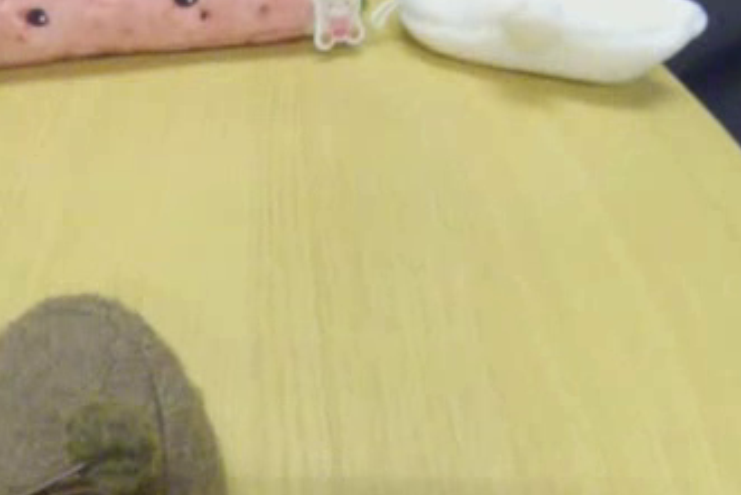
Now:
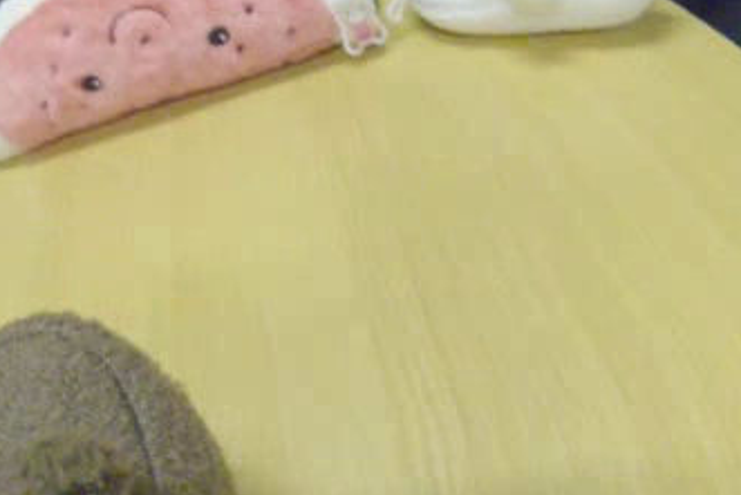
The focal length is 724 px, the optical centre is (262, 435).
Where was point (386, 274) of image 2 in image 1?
[282, 269]
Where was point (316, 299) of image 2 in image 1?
[198, 280]
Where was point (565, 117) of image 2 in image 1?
[519, 153]
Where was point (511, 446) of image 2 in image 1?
[377, 482]
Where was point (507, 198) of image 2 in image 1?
[435, 218]
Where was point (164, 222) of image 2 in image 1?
[62, 171]
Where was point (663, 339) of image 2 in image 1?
[572, 396]
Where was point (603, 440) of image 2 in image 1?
[483, 493]
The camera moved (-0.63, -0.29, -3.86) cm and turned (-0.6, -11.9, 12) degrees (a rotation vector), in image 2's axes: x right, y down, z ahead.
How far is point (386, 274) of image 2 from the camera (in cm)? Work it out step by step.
In image 1: (282, 269)
Lens distortion: too large to triangulate
Estimated depth ~ 32.4 cm
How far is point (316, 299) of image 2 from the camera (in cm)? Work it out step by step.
In image 1: (198, 280)
Lens distortion: too large to triangulate
Estimated depth ~ 32.4 cm
